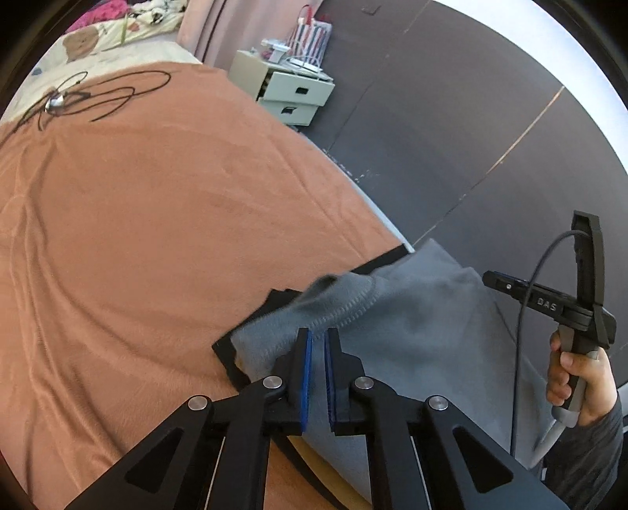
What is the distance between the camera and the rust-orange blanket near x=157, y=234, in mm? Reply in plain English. The rust-orange blanket near x=157, y=234 has a depth from the camera of 189 mm.
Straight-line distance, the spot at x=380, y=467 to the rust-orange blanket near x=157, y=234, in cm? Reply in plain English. The spot at x=380, y=467 and the rust-orange blanket near x=157, y=234 are 23.4 cm apart.
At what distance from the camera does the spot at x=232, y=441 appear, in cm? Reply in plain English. Looking through the camera, the spot at x=232, y=441 is about 5.0 cm away.
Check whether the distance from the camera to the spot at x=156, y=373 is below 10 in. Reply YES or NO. YES
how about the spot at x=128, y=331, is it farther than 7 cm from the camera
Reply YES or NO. YES
